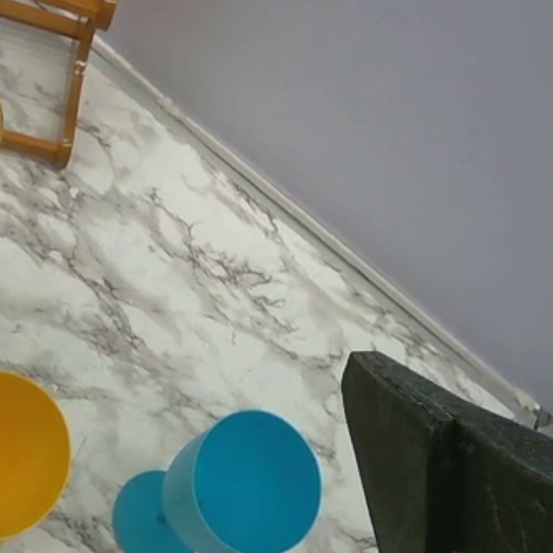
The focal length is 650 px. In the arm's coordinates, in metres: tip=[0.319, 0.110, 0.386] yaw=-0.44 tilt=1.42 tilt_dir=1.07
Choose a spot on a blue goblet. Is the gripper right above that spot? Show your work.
Blue goblet: at (237, 495)
Spot straight below the gripper: (2, 530)
Gap right in the image ~ 0.160 m
Gap up in the image ~ 0.038 m
Image right, in the arm's axes = (cos(yaw), sin(yaw)) = (cos(-0.44), sin(-0.44)) = (0.905, -0.426)
Image up, in the arm's axes = (-sin(yaw), cos(yaw)) = (0.426, 0.905)
Move = gap right * image right + gap up * image up = 0.160 * (0.905, -0.426) + 0.038 * (0.426, 0.905) = (0.161, -0.034) m
New position = tip + move = (0.319, 0.110) + (0.161, -0.034) = (0.480, 0.076) m
Length of the move = sqrt(0.161**2 + (-0.034)**2) = 0.165 m
Lined up (within 0.02 m)? 0.165 >= 0.02, so no
